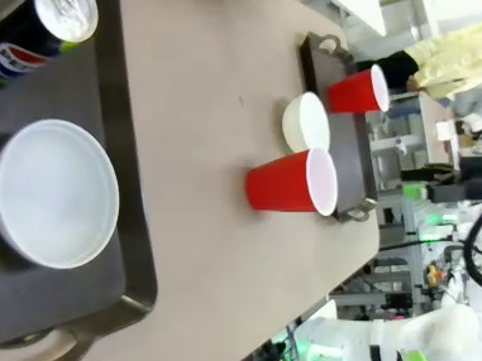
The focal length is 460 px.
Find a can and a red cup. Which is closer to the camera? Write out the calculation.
Can: pixel (53, 18), depth ≈ 27.1 cm
Red cup: pixel (297, 182), depth ≈ 62.0 cm
Depths: 27.1 < 62.0
Closer to the camera: can
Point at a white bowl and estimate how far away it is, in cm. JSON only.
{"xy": [53, 192], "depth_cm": 37.0}
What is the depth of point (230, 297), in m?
0.628
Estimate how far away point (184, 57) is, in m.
0.595
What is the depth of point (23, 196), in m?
0.346
